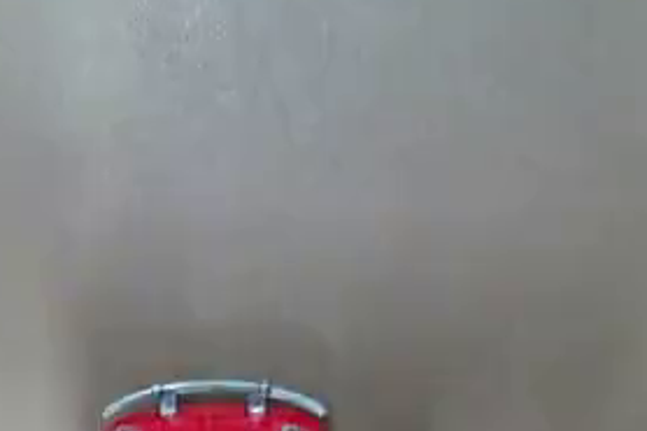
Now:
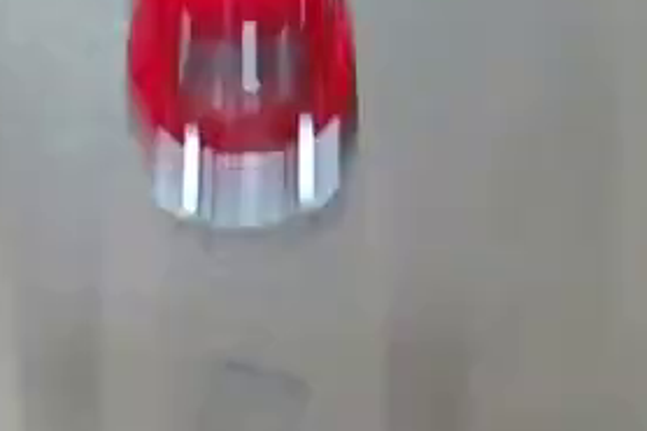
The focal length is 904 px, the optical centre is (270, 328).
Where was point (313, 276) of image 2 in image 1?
[280, 319]
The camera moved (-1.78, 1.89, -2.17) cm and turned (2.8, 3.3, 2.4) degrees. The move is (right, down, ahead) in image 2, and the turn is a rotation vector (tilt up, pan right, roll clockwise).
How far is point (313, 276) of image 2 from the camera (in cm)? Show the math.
Match in image 1: (280, 319)
Lens distortion: small
With the camera's turn undone = (280, 319) rotated by (-2.8, -3.3, -2.4) degrees = (228, 364)
Disparity in y = 364 − 276 = 88 px
Pixels from centre = 364 − 328 = 36 px
Depth = (focal length × move down − pixels from centre × move ahead) ÷ disparity = (904 × 1.89 − 36 × (-2.17)) ÷ 88 = (1708.56 − (-78.12)) ÷ 88 = 1786.68 ÷ 88 = 20.3 cm
